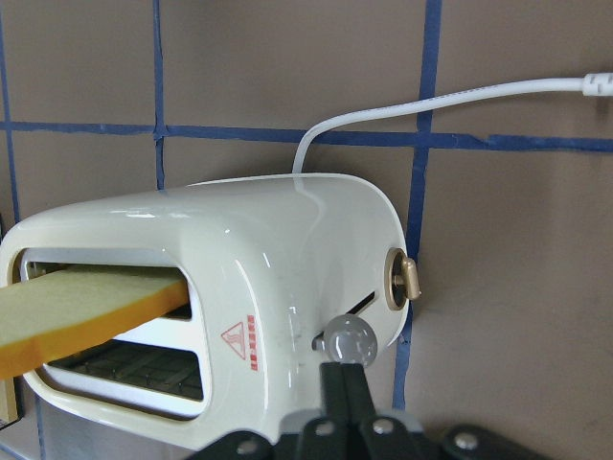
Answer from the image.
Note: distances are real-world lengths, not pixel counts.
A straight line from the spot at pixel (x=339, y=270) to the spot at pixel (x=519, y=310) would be 0.144 m long.
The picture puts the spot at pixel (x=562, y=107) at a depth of 0.257 m.
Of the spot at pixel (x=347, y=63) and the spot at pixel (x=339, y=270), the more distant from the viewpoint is the spot at pixel (x=347, y=63).
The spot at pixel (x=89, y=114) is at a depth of 0.447 m.
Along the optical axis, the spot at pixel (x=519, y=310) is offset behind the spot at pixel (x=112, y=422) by 0.043 m.
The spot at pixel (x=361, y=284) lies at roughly 0.234 m from the camera.
